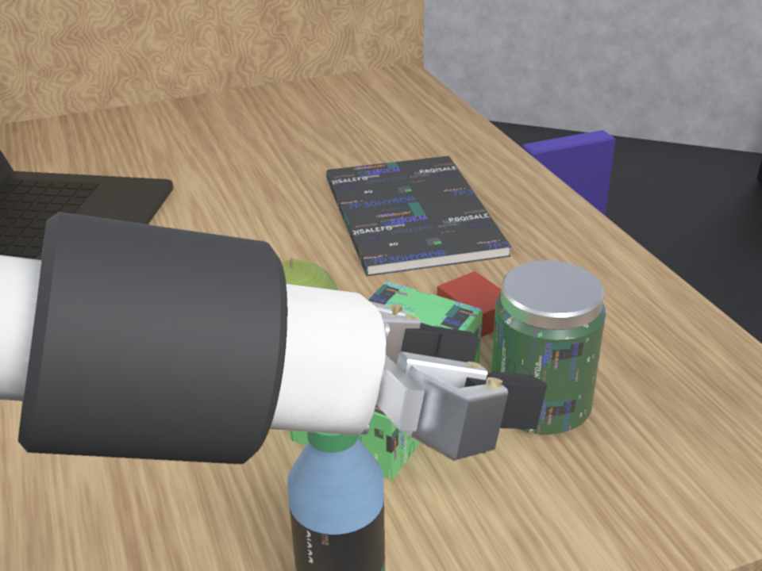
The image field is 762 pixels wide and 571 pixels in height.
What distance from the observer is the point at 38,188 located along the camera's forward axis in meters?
1.09

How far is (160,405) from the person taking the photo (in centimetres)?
25.1

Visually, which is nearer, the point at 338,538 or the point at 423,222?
the point at 338,538

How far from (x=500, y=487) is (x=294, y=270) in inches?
10.32

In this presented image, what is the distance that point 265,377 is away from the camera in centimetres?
25.8

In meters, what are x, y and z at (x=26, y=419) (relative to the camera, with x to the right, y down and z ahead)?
(-0.094, 0.035, 0.245)

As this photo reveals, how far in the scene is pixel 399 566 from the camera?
638 millimetres

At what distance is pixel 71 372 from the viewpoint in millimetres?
240

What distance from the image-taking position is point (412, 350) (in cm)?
33.6

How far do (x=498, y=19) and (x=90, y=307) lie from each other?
308.0 centimetres

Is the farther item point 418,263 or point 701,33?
point 701,33

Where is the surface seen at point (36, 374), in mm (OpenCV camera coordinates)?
(-89, 23, 239)

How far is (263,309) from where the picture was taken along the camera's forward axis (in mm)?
260

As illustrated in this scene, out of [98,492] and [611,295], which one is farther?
[611,295]

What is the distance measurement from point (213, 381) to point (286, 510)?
0.45 metres

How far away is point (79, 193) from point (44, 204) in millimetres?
41

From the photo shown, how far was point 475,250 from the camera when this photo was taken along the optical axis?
3.162 feet

